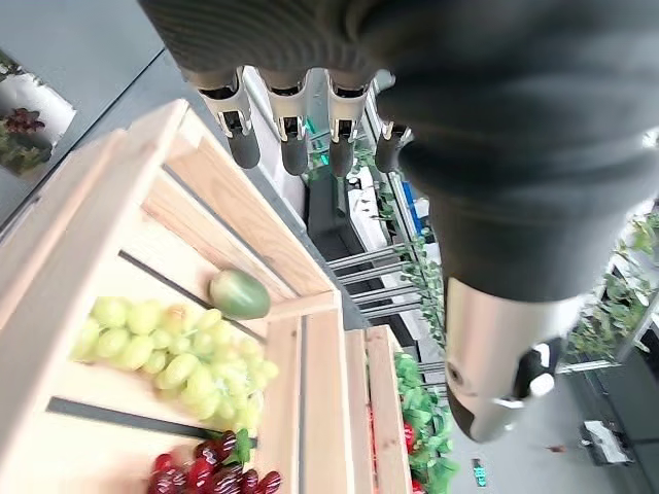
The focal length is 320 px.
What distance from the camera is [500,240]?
62mm

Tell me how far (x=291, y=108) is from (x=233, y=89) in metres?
0.033

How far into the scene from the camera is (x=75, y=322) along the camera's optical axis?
0.160 m

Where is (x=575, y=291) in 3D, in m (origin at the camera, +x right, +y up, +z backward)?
(0.048, -0.005, -0.066)

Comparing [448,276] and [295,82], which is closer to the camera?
[448,276]

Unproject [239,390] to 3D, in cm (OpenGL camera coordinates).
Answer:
(-11.1, -14.5, -37.2)

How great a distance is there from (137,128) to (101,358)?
205 mm

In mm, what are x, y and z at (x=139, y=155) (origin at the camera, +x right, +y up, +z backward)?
(-150, 83, -247)

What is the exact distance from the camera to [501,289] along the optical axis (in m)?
0.068

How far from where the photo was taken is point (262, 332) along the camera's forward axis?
0.509m

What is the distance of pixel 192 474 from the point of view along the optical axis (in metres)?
0.294

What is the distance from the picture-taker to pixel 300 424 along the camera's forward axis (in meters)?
0.424

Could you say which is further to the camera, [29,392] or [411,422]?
[411,422]

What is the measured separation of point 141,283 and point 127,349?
0.094m

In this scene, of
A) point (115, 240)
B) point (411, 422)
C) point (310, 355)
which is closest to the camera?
point (115, 240)

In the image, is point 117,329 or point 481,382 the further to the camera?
point 117,329

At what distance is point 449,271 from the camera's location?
77mm

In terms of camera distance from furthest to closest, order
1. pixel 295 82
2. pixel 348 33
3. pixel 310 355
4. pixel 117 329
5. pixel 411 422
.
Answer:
pixel 411 422 → pixel 310 355 → pixel 117 329 → pixel 295 82 → pixel 348 33

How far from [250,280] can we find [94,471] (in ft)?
0.837

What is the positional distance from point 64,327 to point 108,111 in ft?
1.180

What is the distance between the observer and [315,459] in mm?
395

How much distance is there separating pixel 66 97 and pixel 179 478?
40.9 centimetres

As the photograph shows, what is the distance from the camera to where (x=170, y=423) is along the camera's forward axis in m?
0.320
